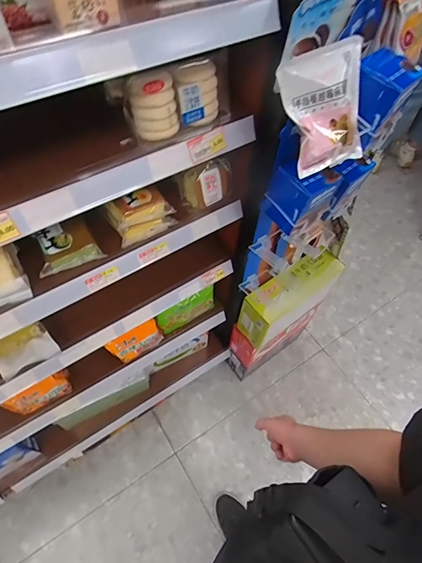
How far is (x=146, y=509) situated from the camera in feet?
4.284

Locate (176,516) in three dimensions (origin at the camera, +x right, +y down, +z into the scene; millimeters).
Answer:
(-128, 882, 1297)

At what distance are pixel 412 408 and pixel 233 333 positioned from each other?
0.912m

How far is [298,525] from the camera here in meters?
0.260

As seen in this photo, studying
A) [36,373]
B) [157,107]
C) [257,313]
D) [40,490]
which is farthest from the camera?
[40,490]

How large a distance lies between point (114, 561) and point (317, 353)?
3.771 ft

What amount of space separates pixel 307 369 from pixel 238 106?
1272mm

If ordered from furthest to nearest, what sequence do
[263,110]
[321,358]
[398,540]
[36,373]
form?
1. [321,358]
2. [36,373]
3. [263,110]
4. [398,540]

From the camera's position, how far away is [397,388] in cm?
158.6

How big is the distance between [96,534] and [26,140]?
1.330 metres

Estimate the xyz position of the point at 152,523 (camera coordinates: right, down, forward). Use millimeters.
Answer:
(-216, 897, 1283)

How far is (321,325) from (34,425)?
1.304 meters

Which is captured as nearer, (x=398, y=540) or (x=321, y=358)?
(x=398, y=540)

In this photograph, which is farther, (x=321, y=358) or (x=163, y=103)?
(x=321, y=358)

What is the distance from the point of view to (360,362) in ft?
5.382

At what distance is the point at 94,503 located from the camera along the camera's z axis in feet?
4.269

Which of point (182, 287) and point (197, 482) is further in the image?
point (197, 482)

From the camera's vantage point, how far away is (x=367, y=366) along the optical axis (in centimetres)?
162.9

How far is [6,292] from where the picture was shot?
0.576 metres

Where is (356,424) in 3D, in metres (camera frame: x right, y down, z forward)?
(0.622, 0.611, 1.480)

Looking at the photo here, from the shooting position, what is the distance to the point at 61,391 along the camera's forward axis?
3.210ft

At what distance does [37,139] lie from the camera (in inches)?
26.06

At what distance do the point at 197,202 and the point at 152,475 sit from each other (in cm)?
114.2
